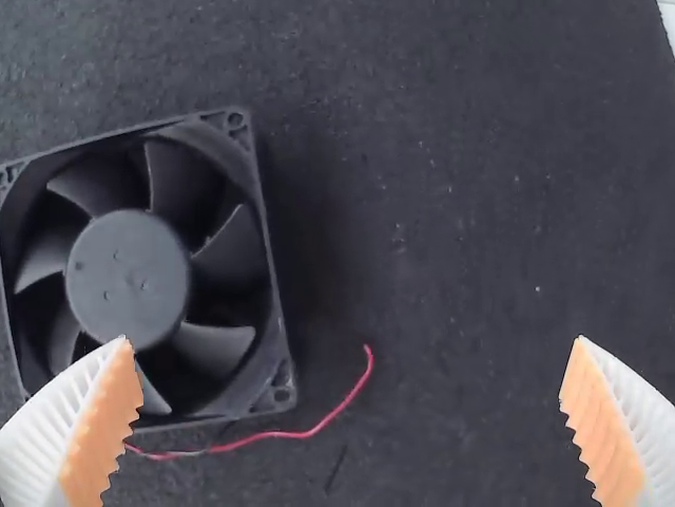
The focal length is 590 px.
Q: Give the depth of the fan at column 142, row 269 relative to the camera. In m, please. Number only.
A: 0.165
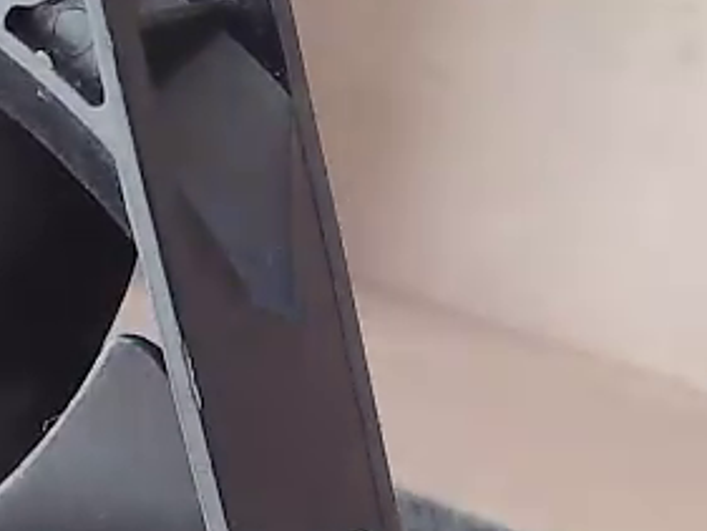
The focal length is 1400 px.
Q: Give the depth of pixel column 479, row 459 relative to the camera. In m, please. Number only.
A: 0.182
